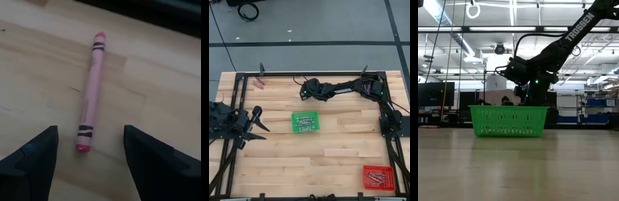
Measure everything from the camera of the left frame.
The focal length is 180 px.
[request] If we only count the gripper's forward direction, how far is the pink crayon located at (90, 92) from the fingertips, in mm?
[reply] Something like 16 mm.
